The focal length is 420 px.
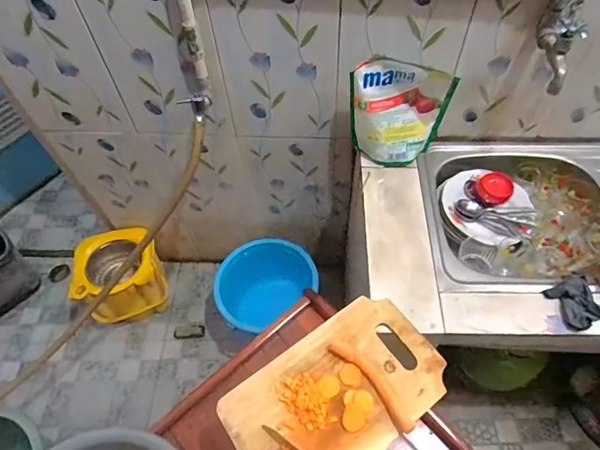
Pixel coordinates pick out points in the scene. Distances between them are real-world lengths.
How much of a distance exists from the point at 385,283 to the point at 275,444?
374 millimetres

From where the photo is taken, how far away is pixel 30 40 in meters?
0.861

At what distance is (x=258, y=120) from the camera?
99.5 centimetres

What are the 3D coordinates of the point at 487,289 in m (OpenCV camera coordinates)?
(0.368, 0.125, 0.796)

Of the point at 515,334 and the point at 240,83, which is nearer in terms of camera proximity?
the point at 515,334

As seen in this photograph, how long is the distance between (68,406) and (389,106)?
1.338 meters

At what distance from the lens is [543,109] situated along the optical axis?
91.1 cm

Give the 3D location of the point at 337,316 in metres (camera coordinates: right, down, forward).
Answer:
(0.058, 0.139, 0.634)

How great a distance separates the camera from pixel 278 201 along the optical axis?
1.257m

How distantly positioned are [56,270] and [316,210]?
1.118 meters

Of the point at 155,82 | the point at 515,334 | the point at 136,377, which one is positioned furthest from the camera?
the point at 136,377

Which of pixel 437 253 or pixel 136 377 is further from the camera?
pixel 136 377

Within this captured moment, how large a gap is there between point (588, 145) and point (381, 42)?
609mm

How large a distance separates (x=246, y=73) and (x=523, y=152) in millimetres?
670

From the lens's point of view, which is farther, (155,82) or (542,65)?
(155,82)

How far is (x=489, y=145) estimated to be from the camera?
98.2 cm

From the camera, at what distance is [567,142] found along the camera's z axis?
0.983 metres

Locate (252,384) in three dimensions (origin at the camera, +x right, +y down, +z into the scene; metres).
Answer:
(-0.065, 0.225, 0.590)

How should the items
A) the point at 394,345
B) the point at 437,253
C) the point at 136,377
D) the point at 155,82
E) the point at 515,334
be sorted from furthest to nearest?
the point at 136,377 → the point at 155,82 → the point at 437,253 → the point at 515,334 → the point at 394,345

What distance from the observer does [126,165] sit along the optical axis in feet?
3.828

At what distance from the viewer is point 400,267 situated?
2.689ft

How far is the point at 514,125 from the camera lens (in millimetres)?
949

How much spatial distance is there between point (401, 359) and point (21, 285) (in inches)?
57.33
